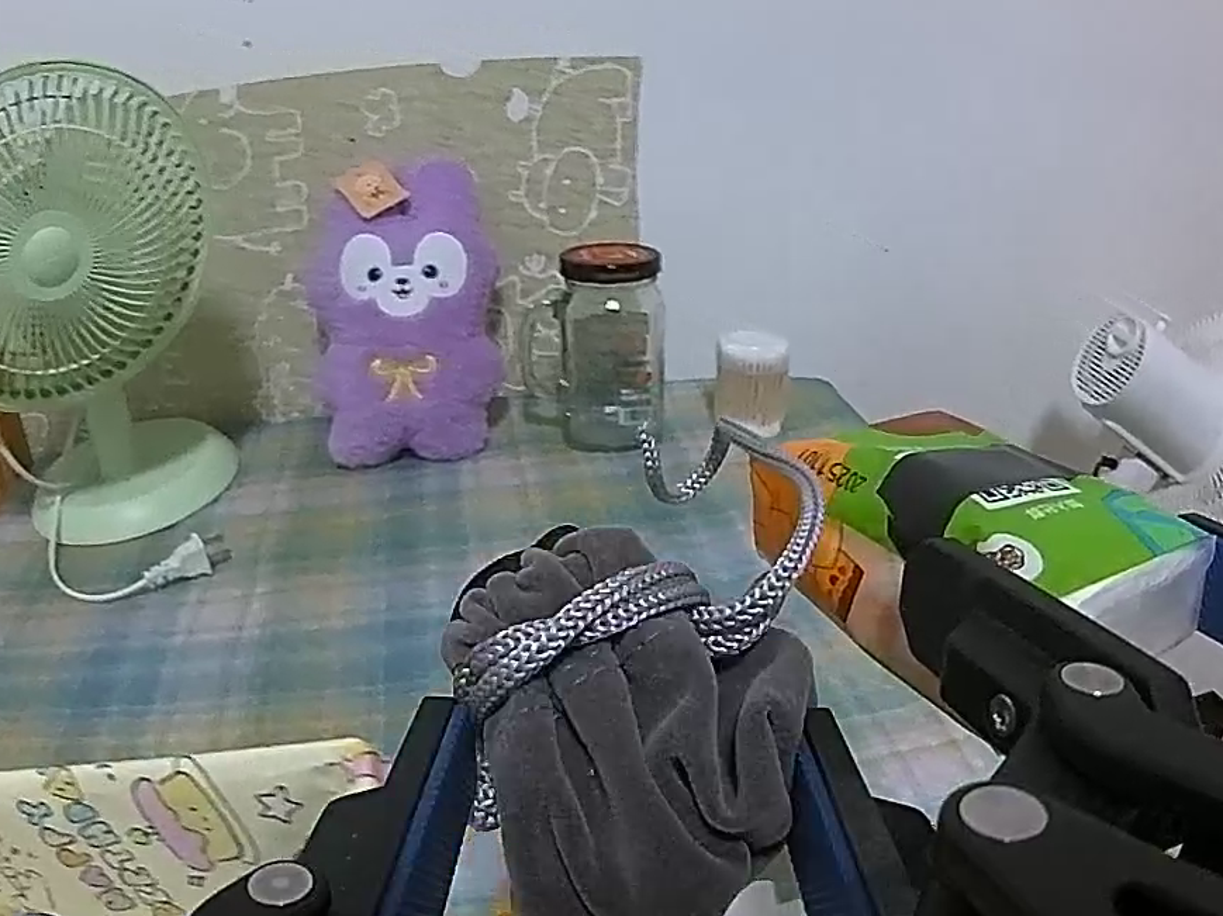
| the purple plush est. width | 129 millimetres |
| farther from viewpoint the yellow cartoon-print box vs the green fan | the green fan |
| sensor-to-purple plush distance | 585 millimetres |
| the purple plush length | 187 millimetres |
| which nearer the cotton-swab pot or the grey velvet drawstring pouch | the grey velvet drawstring pouch |
